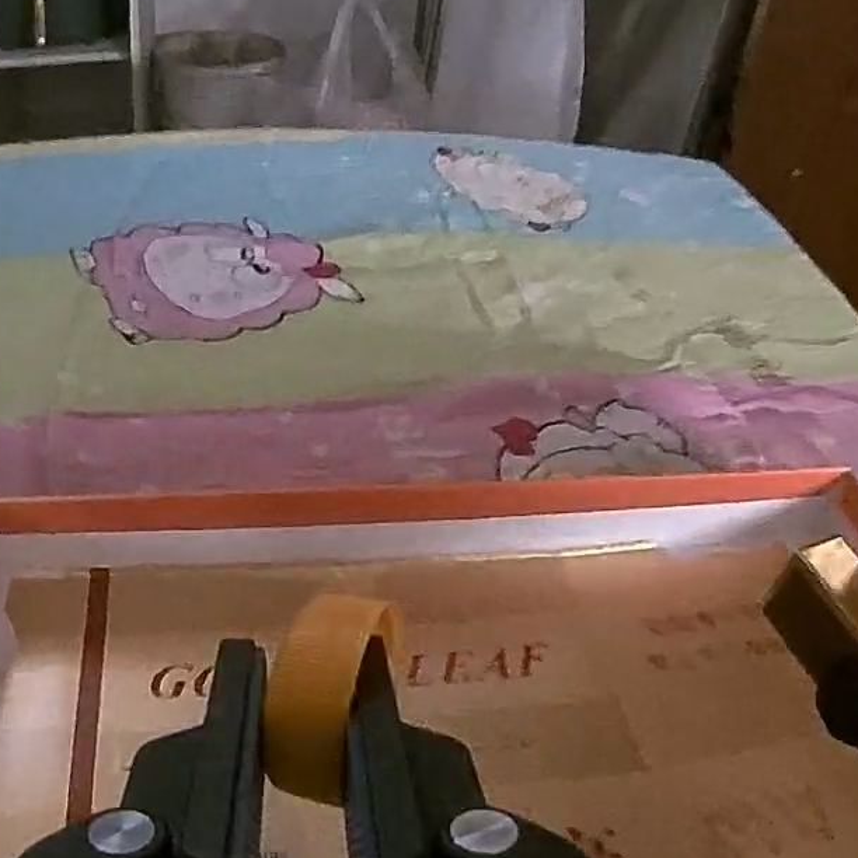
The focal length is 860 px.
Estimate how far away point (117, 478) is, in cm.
29.7
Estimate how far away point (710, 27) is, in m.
1.062
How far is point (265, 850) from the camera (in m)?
0.196
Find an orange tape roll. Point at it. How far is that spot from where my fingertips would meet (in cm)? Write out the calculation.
Where the fingertips would meet: pixel (303, 667), depth ≈ 13.1 cm
Orange tape roll: pixel (327, 697), depth ≈ 10.5 cm
Ahead = object depth − fingertip depth = 10.5 − 13.1 = -2.6 cm
Right of the fingertips ≈ 0.3 cm
Down from the fingertips ≈ -0.3 cm
Total distance = √(ahead² + right² + down²) = √((-2.6)² + 0.3² + (-0.3)²) = 2.6 cm
